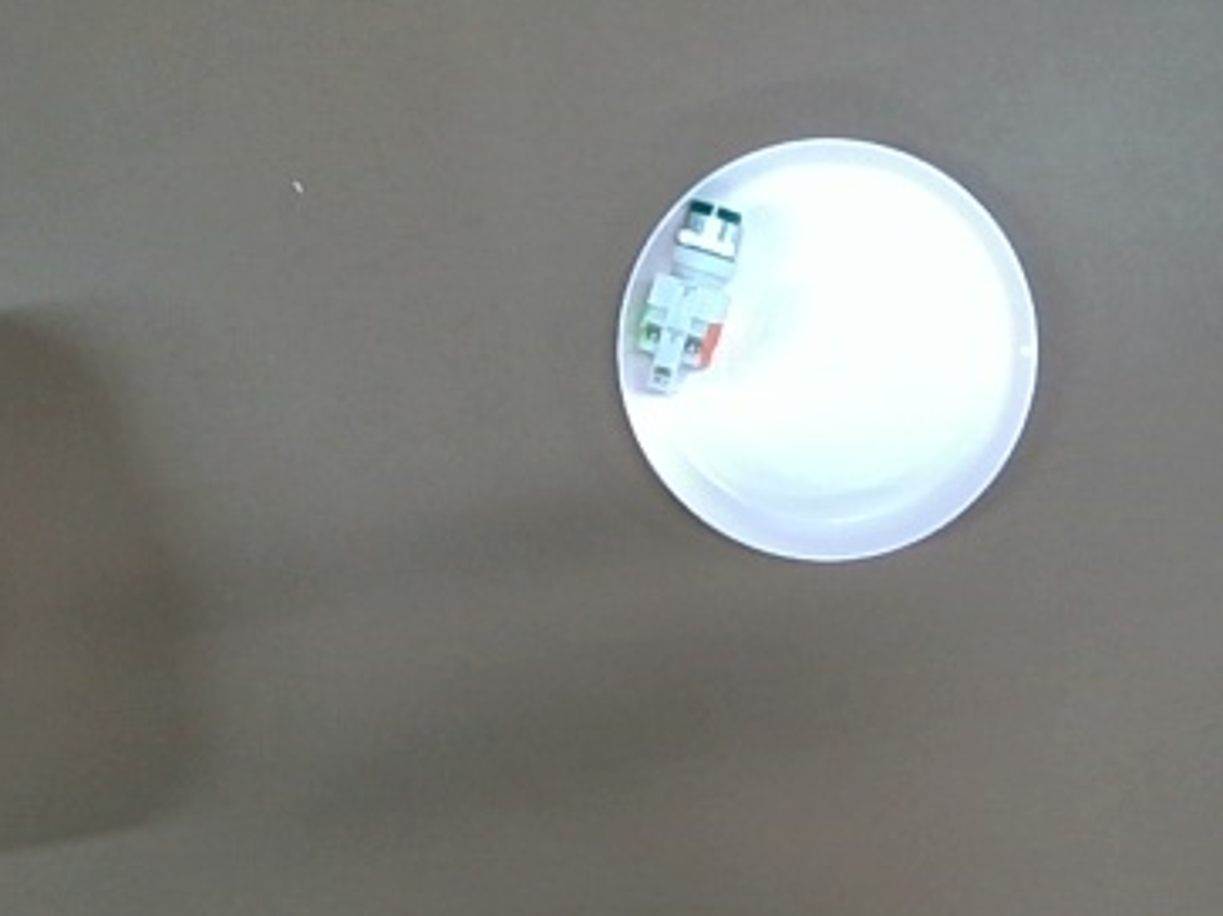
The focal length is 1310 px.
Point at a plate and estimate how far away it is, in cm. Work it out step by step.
Position in the image: (857, 399)
Edge pixels: (827, 139), (827, 560)
Apparent size = 560 - 139 = 421 px
Real size ≈ 18.7 cm
Depth = focal length * real size / apparent size = 1310 * 18.7 / 421 = 58.2 cm
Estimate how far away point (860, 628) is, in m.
0.613
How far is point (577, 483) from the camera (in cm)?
60.8
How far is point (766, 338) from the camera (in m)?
0.591
